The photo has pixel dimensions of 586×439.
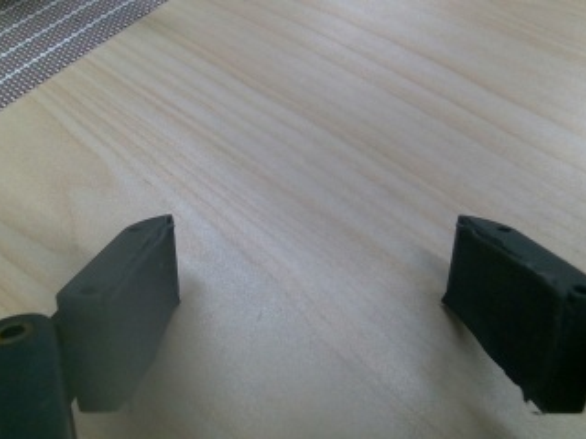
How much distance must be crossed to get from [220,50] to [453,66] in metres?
0.089

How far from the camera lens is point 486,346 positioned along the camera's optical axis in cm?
8.1

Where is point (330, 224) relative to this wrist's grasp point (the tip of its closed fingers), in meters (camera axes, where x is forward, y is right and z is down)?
(0.004, 0.006, -0.005)

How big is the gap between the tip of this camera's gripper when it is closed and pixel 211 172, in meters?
0.039

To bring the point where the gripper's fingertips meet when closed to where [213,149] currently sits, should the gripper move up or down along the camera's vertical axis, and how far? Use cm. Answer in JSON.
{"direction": "up", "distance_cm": 2.9}

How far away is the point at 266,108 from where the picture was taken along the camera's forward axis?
0.454 ft

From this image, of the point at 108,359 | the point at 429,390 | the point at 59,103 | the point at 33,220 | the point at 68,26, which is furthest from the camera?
the point at 68,26

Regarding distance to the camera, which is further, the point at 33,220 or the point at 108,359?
the point at 33,220

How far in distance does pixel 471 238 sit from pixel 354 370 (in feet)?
0.136

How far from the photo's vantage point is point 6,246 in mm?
111

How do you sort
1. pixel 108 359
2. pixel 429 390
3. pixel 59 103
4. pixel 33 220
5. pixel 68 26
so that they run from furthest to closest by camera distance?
1. pixel 68 26
2. pixel 59 103
3. pixel 33 220
4. pixel 429 390
5. pixel 108 359

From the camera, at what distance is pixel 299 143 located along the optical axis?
131 millimetres

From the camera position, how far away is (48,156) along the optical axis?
0.417ft

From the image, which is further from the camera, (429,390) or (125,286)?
(429,390)

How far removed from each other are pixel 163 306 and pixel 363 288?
5.1 centimetres

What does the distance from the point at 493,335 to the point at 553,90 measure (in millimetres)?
109

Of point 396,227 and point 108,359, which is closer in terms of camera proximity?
point 108,359

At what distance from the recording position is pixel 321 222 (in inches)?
4.58

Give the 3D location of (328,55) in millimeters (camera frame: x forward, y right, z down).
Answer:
(152, 14, -63)

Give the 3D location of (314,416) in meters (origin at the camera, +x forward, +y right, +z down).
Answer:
(0.091, 0.005, 0.045)

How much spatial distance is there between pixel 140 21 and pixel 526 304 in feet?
0.558

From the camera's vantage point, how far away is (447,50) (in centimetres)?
15.5

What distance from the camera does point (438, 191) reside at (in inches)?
4.82

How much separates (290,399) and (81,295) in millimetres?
55

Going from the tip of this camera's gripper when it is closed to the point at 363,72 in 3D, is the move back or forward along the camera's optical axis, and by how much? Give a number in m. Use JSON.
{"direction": "forward", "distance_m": 0.036}

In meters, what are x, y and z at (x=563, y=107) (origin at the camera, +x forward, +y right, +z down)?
(0.140, 0.094, -0.039)

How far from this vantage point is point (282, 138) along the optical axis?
5.20 inches
